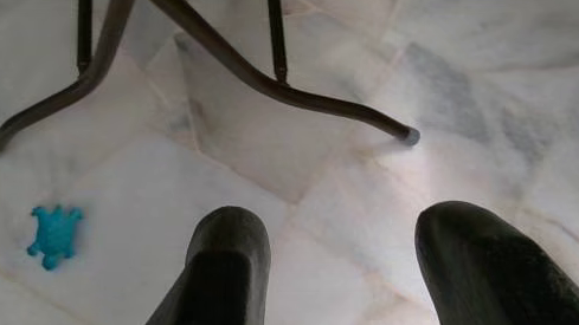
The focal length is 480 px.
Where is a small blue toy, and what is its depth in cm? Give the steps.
Position in the image: (56, 232)
Edge pixels: (51, 270), (57, 205)
Apparent size = √((57 - 51)² + (270 - 205)²) = 65 px
True size ≈ 9.2 cm
Distance from the camera = focal length · true size / apparent size = 480 · 9.2 / 65 = 67.9 cm
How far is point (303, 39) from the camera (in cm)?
78.7
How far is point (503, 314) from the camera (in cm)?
6.5
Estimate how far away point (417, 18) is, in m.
0.81
